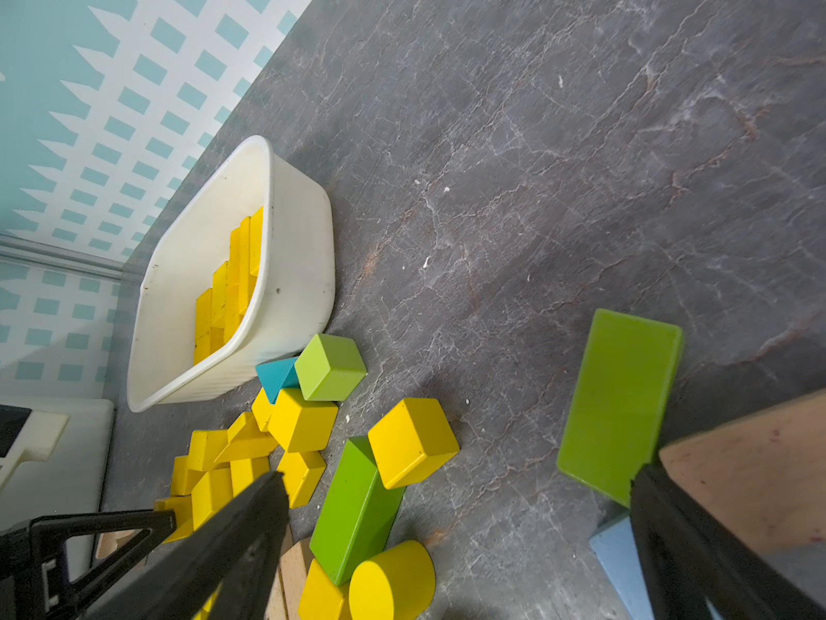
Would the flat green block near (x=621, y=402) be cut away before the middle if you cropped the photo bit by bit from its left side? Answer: no
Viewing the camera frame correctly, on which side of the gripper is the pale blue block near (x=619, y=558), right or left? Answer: right
